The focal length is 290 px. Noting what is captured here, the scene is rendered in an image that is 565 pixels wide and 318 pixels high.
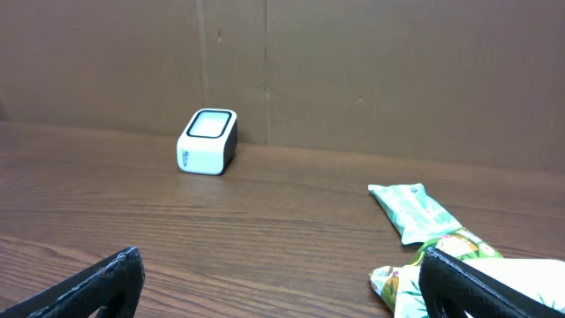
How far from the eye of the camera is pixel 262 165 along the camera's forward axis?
557mm

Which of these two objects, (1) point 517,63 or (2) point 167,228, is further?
(1) point 517,63

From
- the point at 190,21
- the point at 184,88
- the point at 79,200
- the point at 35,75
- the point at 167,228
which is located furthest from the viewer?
the point at 35,75

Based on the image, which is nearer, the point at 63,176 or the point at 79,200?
the point at 79,200

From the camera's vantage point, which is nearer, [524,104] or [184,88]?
[524,104]

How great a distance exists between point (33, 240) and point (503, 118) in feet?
2.522

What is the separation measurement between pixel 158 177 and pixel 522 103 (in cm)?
66.6

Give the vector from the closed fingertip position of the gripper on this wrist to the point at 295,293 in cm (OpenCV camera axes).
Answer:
(1.6, 10.6, 20.1)

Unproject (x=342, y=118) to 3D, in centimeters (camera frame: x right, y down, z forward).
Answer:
(13.0, -8.0, 59.3)

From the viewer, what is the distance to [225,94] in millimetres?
630

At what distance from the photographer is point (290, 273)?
32.1cm

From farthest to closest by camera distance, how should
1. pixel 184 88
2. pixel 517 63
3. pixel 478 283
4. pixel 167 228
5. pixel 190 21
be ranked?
pixel 184 88 > pixel 190 21 > pixel 517 63 > pixel 167 228 > pixel 478 283

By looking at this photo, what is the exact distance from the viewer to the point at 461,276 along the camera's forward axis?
7.4cm

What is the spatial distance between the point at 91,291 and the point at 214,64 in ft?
1.948

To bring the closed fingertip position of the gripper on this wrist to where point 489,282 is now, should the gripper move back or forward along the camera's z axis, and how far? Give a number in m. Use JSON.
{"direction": "back", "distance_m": 0.026}

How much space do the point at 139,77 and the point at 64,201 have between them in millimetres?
337

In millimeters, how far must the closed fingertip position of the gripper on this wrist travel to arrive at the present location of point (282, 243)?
278

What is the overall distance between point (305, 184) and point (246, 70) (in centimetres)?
27.4

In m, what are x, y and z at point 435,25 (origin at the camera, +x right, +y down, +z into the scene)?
(0.269, -0.229, 0.491)

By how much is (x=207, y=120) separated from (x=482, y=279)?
20.89 inches

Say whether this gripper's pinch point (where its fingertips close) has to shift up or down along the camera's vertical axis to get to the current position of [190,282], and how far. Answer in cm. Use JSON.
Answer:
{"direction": "down", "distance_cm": 10.0}

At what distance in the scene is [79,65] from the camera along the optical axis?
688mm

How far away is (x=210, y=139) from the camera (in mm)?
511

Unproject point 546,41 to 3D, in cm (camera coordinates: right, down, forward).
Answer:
(43.6, -19.0, 46.6)

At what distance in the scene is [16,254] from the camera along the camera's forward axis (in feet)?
1.124

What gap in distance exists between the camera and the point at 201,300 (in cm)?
28.8

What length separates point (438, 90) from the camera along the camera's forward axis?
531 millimetres
